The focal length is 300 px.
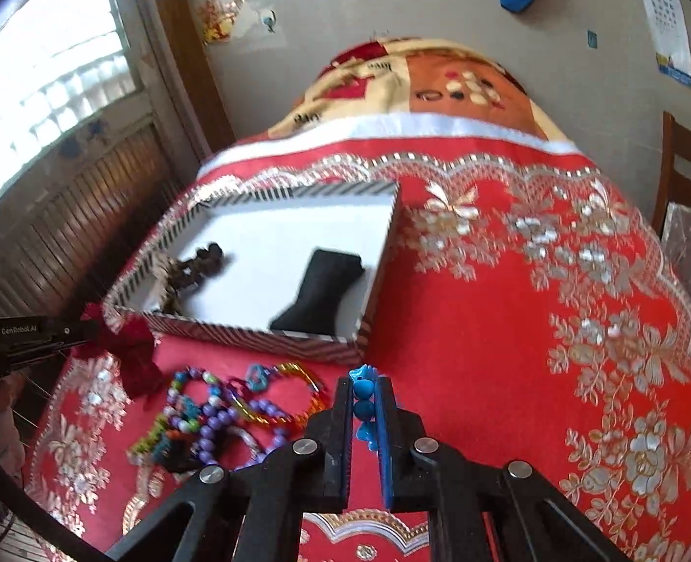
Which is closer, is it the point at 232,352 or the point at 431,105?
the point at 232,352

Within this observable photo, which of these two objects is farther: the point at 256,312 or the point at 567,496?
the point at 256,312

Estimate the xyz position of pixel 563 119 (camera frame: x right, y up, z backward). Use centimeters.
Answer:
(55.1, 43.9, -54.7)

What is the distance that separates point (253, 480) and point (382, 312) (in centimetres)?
20.7

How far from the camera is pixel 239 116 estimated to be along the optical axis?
78.4 centimetres

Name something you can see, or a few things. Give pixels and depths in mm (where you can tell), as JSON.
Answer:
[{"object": "striped box", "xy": [237, 328], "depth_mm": 229}, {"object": "blue bead bracelet", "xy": [365, 407]}, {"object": "black pouch", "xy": [323, 296], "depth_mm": 241}, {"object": "red embroidered cloth", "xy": [525, 355], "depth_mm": 197}]

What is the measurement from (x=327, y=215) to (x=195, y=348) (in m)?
0.224

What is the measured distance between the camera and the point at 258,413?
0.660 feet

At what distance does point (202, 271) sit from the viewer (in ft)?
1.124

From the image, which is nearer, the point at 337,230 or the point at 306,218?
the point at 337,230

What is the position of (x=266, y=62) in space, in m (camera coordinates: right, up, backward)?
(-0.218, 0.600, -0.646)

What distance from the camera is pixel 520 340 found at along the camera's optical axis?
8.19 inches

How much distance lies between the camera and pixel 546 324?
0.692ft

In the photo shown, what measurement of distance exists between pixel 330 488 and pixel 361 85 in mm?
609

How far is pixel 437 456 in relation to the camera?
6.3 centimetres

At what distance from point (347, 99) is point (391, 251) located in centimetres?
35.3

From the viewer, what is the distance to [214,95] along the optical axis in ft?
2.350

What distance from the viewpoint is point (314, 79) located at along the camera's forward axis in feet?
2.190
